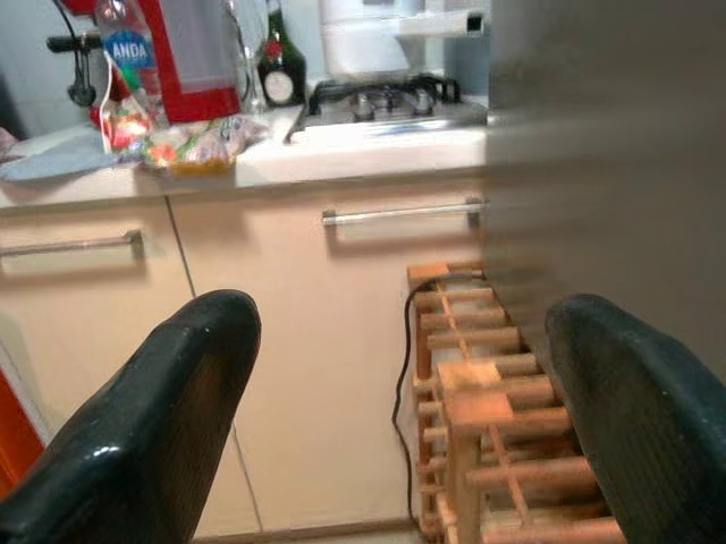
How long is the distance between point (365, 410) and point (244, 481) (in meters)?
0.26

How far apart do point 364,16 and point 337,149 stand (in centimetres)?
34.6

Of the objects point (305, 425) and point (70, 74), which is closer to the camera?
point (305, 425)

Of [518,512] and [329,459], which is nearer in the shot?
[518,512]

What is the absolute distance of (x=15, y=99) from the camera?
3.122 ft

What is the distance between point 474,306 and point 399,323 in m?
0.14

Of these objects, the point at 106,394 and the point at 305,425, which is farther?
the point at 305,425

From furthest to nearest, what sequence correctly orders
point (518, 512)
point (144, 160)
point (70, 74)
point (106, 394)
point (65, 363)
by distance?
point (70, 74)
point (65, 363)
point (144, 160)
point (518, 512)
point (106, 394)

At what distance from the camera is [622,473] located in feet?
0.24

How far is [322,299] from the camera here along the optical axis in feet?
2.04

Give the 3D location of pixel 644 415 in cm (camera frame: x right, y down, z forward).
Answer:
(4.1, 2.1, 6.8)

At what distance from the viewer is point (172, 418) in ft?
0.20

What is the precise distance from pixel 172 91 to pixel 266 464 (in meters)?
0.66

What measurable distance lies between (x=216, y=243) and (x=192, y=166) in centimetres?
11.6

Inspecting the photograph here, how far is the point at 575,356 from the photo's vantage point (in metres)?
0.09

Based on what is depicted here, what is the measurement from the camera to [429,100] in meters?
0.57

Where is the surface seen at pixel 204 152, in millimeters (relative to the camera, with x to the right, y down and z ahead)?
(-175, -132, 490)

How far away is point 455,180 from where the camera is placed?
0.55 meters

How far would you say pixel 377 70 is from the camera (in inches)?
30.27

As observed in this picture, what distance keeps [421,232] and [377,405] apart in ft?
0.95

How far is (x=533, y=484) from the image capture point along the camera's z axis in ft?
1.02

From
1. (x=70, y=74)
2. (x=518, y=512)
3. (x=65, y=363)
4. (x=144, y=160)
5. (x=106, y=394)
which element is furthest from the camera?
(x=70, y=74)

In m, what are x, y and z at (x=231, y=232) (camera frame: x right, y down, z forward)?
(-0.170, -0.053, 0.572)
